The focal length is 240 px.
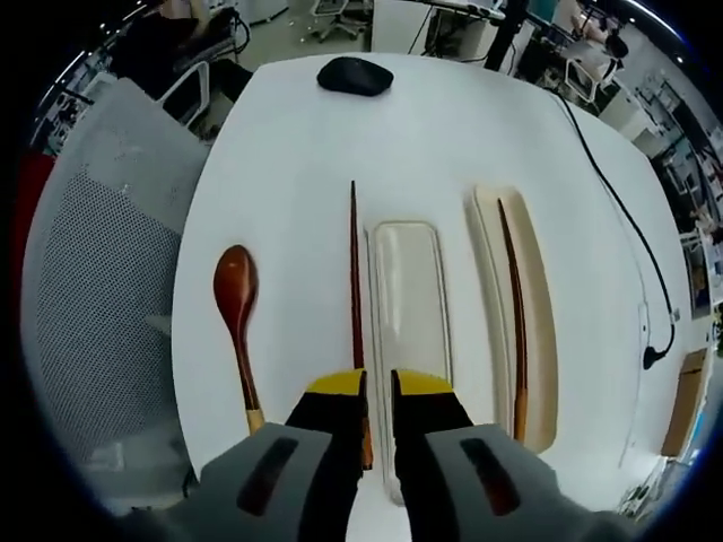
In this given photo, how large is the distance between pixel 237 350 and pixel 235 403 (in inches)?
1.84

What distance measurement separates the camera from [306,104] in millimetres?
234

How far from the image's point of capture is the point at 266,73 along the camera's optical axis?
265 millimetres

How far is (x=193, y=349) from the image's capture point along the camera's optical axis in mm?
151

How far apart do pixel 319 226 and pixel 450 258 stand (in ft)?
0.351

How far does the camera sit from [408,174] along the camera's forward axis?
204mm

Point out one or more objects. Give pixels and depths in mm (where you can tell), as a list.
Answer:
- white tabletop (282, 136): 217 mm
- case tray (409, 316): 167 mm
- black mouse (355, 76): 225 mm
- wooden spoon (237, 316): 154 mm
- black cable (625, 212)
- mesh chair (107, 271)

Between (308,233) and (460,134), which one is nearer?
(308,233)

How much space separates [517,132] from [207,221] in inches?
14.87

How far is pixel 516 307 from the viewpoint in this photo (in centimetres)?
16.6

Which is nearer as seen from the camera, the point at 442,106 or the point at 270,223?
the point at 270,223

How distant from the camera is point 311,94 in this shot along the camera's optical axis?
24.1 centimetres

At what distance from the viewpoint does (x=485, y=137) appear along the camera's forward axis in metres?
0.228

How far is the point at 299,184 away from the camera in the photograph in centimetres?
19.8

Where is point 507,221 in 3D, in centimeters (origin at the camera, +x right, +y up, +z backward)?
(12.0, 3.8, -18.7)

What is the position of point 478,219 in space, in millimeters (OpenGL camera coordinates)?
(91, 39, -189)

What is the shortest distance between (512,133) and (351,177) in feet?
0.725

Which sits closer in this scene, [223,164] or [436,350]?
[436,350]
